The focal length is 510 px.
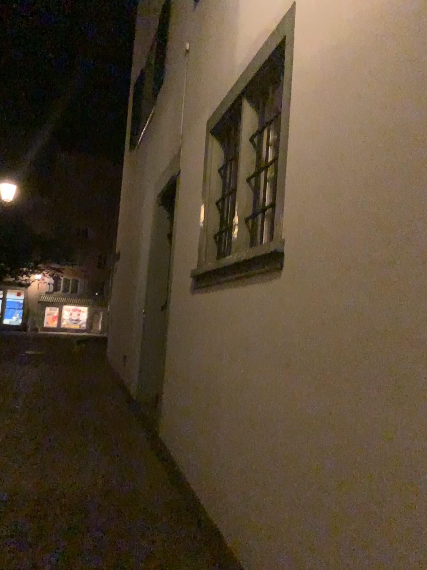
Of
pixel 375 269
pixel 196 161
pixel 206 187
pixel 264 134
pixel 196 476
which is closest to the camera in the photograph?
pixel 375 269

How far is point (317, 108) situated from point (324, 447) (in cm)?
152

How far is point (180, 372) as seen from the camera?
182 inches

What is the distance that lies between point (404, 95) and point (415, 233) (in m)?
0.49

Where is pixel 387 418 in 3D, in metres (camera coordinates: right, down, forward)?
(0.57, 0.44, 1.69)

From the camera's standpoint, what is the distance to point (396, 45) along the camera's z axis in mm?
1811

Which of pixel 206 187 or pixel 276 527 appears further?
pixel 206 187

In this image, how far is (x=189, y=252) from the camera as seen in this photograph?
4.82 metres

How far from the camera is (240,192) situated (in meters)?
3.72

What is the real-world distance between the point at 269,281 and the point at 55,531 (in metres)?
2.26

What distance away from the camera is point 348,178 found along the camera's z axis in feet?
6.79

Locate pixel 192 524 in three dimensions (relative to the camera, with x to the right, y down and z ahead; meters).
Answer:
(-0.15, 1.69, 3.65)

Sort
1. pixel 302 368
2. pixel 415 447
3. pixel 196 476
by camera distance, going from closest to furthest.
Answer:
pixel 415 447
pixel 302 368
pixel 196 476

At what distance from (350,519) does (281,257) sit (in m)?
1.29

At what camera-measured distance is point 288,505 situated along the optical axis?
230 centimetres

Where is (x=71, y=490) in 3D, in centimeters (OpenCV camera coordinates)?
(-114, 165, 413)

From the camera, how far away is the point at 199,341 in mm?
4099

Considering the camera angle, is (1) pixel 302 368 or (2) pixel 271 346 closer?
(1) pixel 302 368

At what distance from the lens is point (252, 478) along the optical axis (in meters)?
2.74

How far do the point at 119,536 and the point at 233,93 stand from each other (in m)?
3.16

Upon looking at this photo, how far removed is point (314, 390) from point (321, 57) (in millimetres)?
1535

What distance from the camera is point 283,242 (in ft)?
8.70

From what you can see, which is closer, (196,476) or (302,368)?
(302,368)
